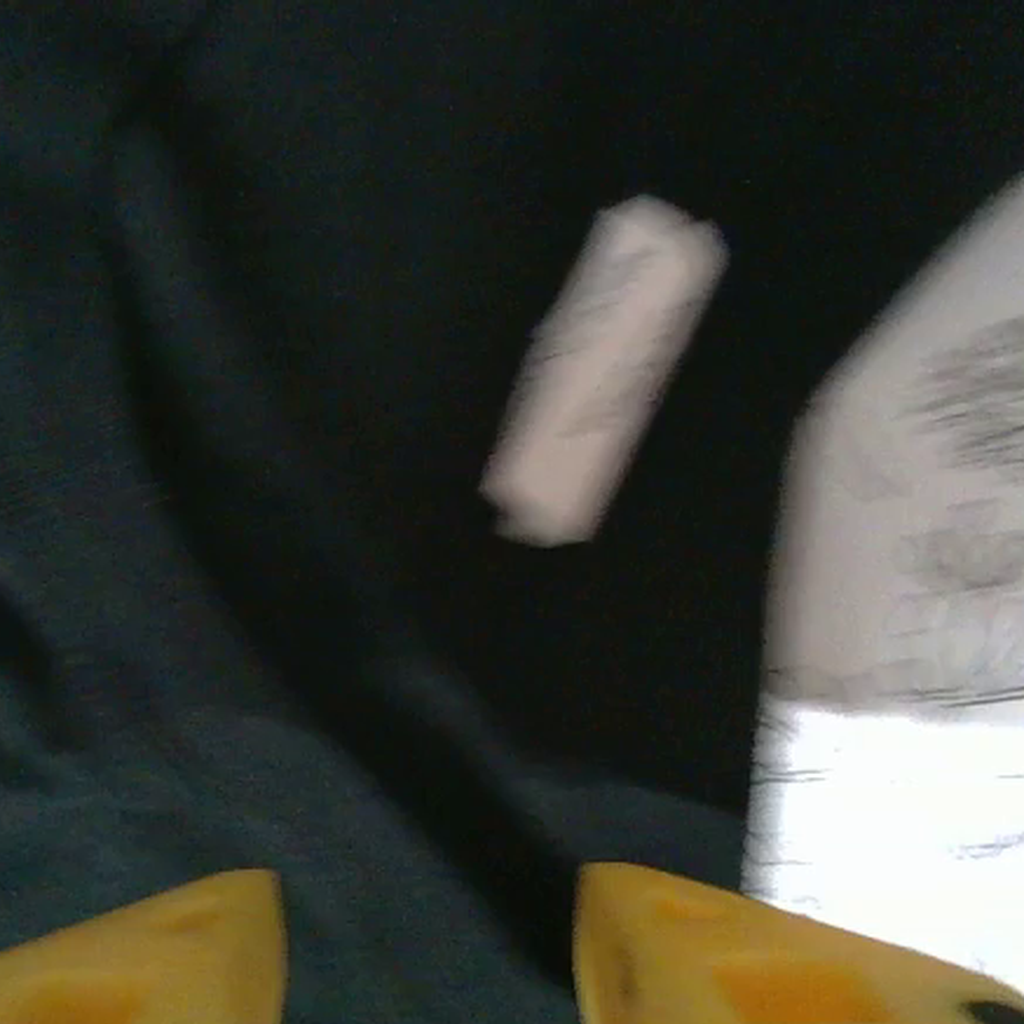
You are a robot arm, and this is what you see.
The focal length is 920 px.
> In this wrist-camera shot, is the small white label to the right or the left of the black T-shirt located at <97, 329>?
right
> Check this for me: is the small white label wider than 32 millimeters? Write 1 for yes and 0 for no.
0
